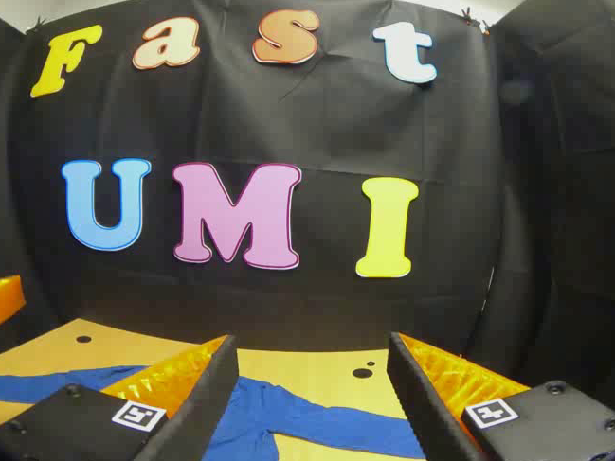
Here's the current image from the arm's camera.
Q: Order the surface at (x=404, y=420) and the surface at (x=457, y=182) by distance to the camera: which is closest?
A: surface at (x=404, y=420)
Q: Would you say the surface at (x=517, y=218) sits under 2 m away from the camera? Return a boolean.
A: True
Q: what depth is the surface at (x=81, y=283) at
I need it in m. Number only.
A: 0.819
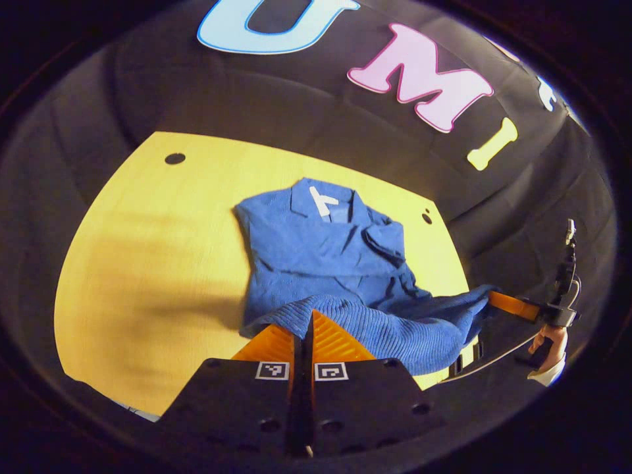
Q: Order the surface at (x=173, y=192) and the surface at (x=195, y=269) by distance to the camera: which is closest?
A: surface at (x=195, y=269)
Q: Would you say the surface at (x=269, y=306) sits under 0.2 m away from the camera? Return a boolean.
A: False
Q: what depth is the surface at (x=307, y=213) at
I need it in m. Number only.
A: 0.479
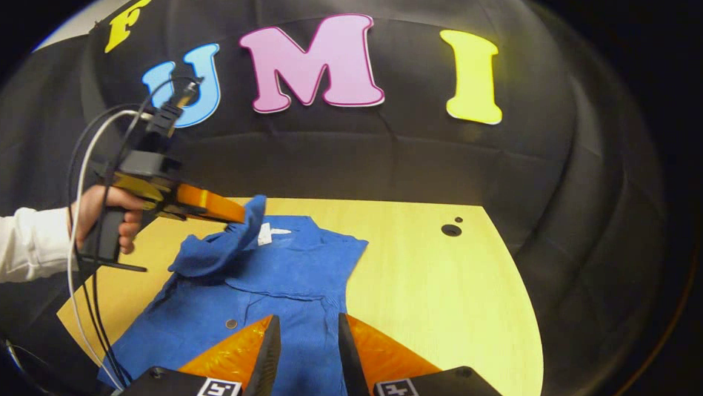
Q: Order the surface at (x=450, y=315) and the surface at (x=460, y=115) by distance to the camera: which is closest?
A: surface at (x=450, y=315)
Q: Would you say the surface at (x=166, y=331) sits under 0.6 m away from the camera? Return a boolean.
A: True
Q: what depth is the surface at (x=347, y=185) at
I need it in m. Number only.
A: 0.726
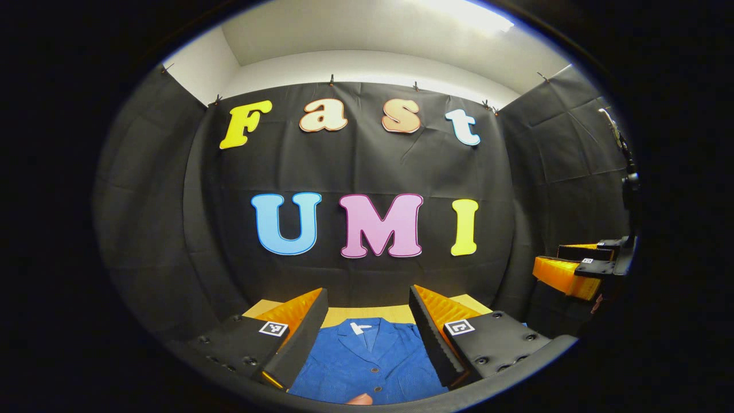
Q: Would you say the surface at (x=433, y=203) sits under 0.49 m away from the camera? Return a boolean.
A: False
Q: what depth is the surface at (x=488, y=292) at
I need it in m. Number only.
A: 0.798
